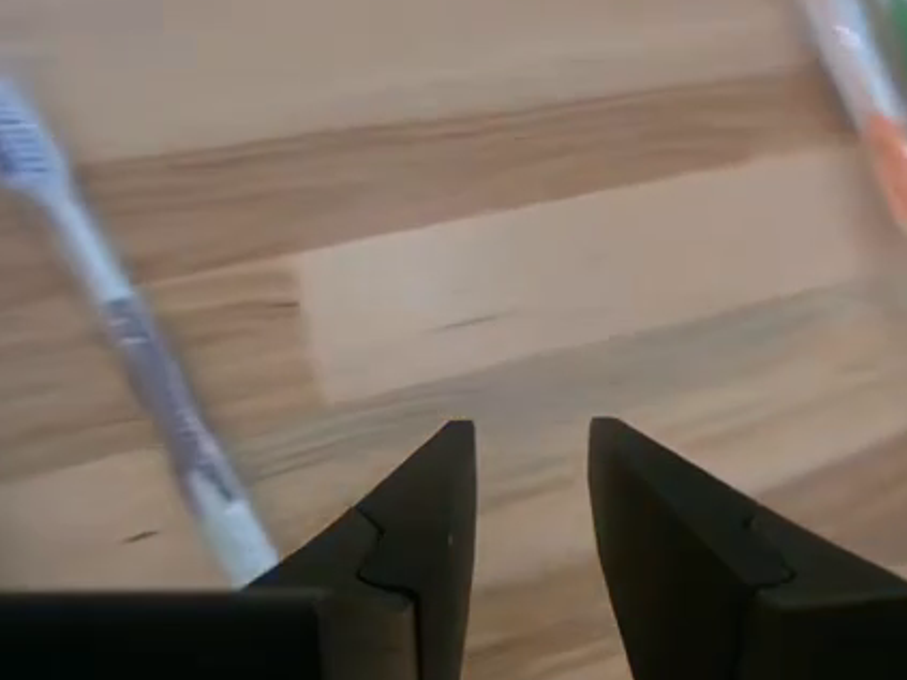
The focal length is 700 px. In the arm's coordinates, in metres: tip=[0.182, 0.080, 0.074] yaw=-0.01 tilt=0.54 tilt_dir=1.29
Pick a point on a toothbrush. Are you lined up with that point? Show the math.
Toothbrush: at (3, 123)
Where the gripper would land: (461, 444)
Gap right in the image: about -0.128 m
Gap up in the image: about 0.087 m
Image right, in the arm's axes = (cos(yaw), sin(yaw)) = (cos(-0.01), sin(-0.01)) = (1.000, -0.010)
Image up, in the arm's axes = (-sin(yaw), cos(yaw)) = (0.010, 1.000)
Move = gap right * image right + gap up * image up = -0.128 * (1.000, -0.010) + 0.087 * (0.010, 1.000) = (-0.127, 0.088) m
Target = tip + move = (0.182, 0.080) + (-0.127, 0.088) = (0.055, 0.168) m
Distance to move = sqrt((-0.127)^2 + 0.088^2) = 0.155 m
Lined up (within 0.02 m)? 0.155 >= 0.02, so no
